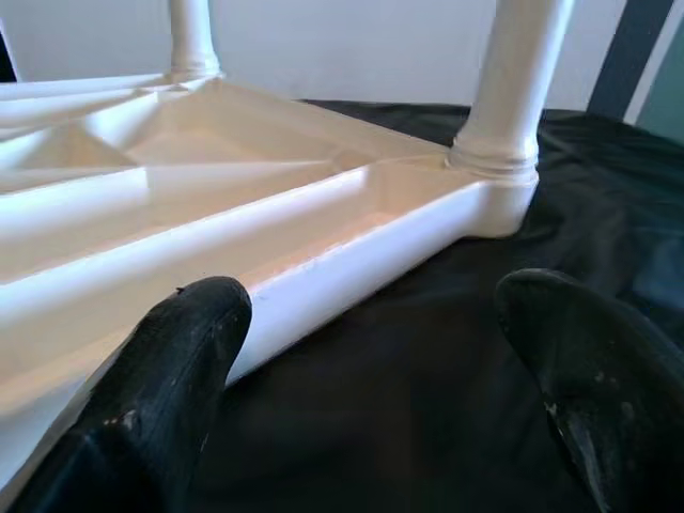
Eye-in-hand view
**Question:** Taking 2.9 cm as the threshold, is the point at (x=580, y=401) beyond it from the camera? (yes/no)
**Answer:** Yes.

**Question:** Where along the depth axis is the point at (x=150, y=383), counting from the camera? Give it in centimeters.
**Answer:** 6.1 cm.

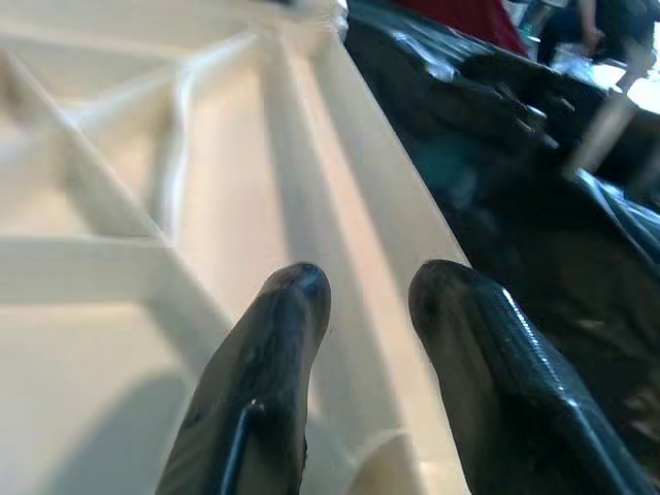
**Question:** Taking 3 cm as the threshold, is the point at (x=197, y=416) beyond it from the camera? (yes/no)
**Answer:** Yes.

**Question:** Where along the depth axis is the point at (x=342, y=213), counting from the camera? Give it in centimeters.
**Answer:** 15.7 cm.

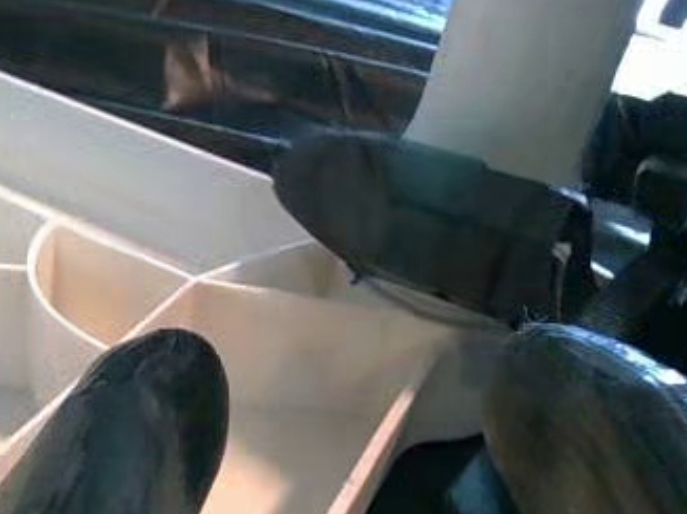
**Question:** Taking 70 cm as the threshold, is the point at (x=232, y=28) beyond it from the camera? (yes/no)
**Answer:** No.

**Question:** Where along the depth axis is the point at (x=555, y=431), counting from the camera? Give it in centimeters.
**Answer:** 8.1 cm.

